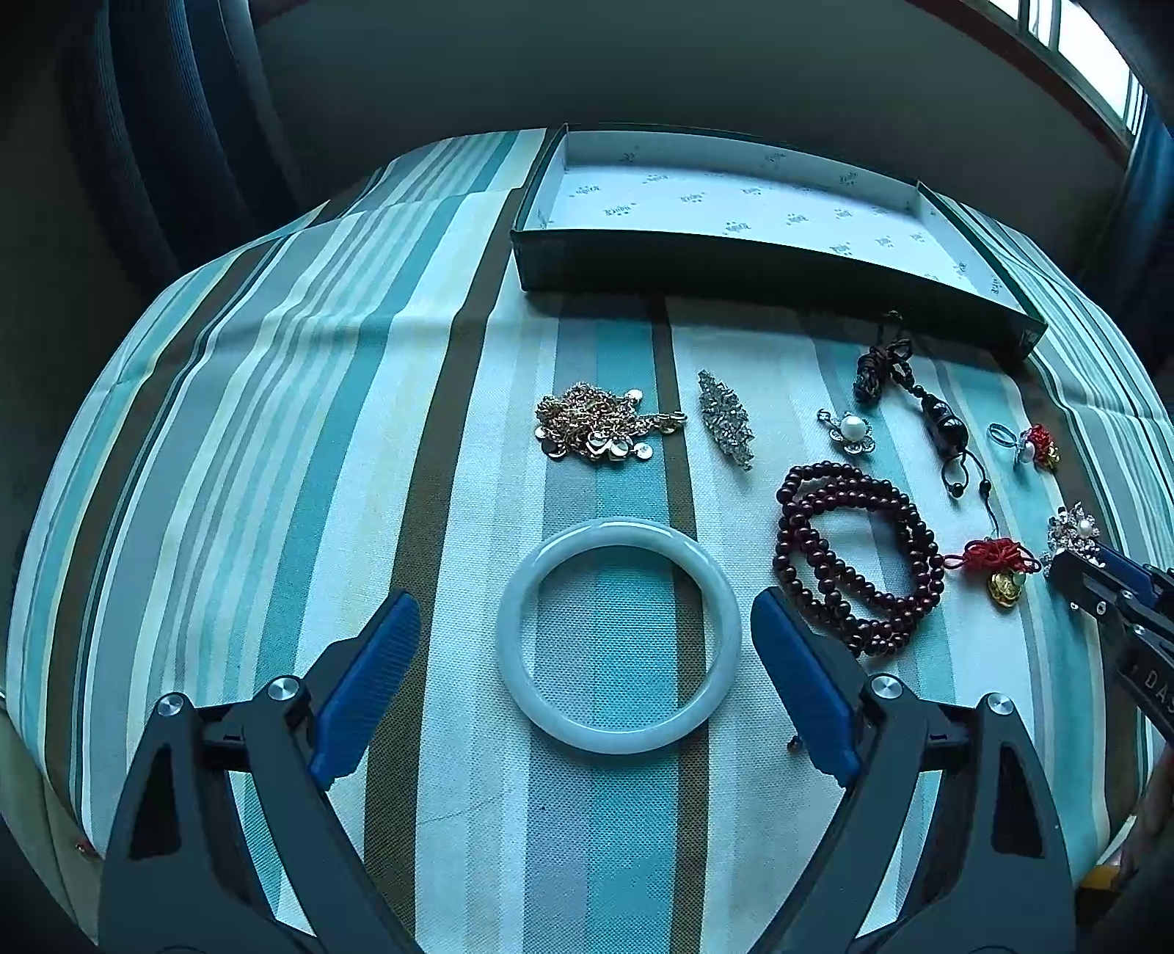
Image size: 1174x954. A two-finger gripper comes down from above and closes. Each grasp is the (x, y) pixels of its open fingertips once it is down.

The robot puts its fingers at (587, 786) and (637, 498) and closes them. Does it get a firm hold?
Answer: Yes

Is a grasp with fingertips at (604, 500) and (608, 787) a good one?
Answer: Yes

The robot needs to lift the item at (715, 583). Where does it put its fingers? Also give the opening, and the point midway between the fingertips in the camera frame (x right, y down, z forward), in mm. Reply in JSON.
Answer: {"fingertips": [[470, 600], [768, 658]], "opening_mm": 90, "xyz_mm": [9, 45, 123]}

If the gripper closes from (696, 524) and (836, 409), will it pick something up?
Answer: No

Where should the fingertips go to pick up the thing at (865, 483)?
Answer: [[753, 496], [947, 589]]

